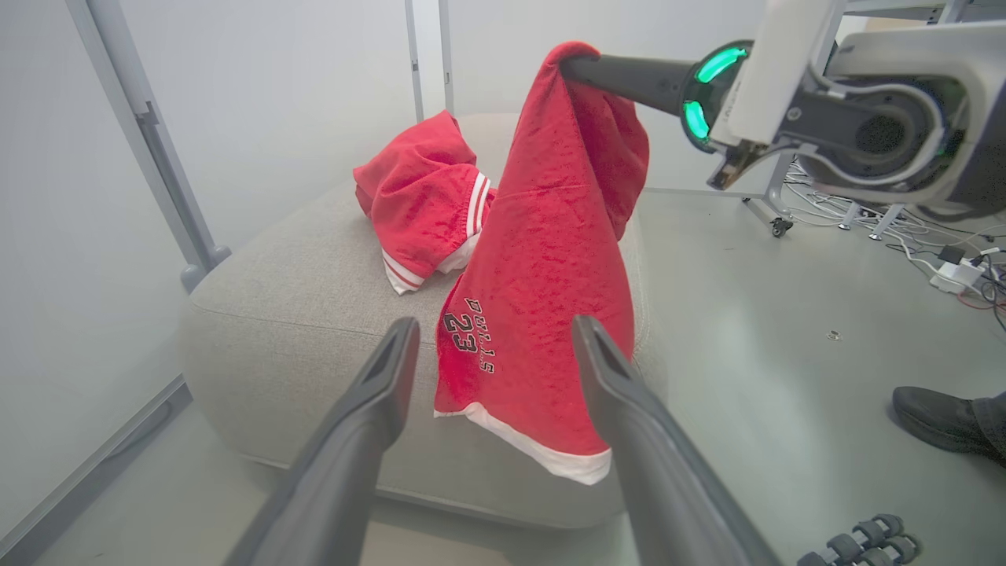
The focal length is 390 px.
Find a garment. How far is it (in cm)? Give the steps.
Location: (424, 193)
Opposite edges: (374, 227), (482, 174)
Size in the image = sqrt((482 - 374)^2 + (227 - 174)^2) = 120 px
Physical size ≈ 12.2 cm
Depth = focal length * physical size / size in the image = 390 * 12.2 / 120 = 39.6 cm
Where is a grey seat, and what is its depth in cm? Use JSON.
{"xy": [291, 311], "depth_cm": 39.2}
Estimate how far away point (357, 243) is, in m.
0.460
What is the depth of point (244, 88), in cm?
74.1
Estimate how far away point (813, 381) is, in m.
0.740
